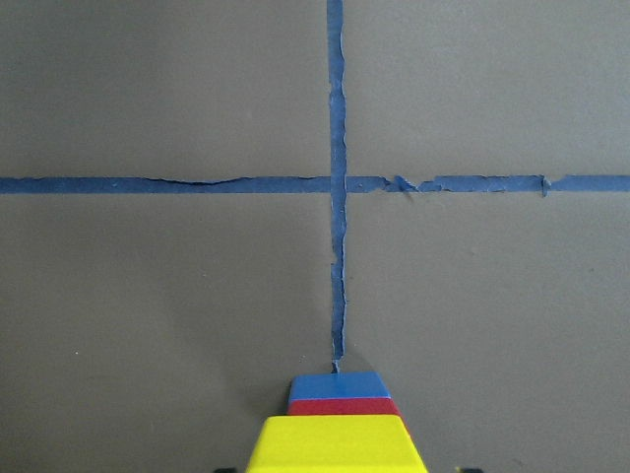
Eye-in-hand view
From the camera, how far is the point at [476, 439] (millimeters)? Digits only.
271
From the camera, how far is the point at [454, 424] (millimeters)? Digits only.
271
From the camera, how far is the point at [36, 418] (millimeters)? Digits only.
269
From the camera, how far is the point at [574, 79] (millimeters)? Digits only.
281
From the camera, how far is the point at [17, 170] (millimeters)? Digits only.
275
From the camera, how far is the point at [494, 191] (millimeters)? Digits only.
277
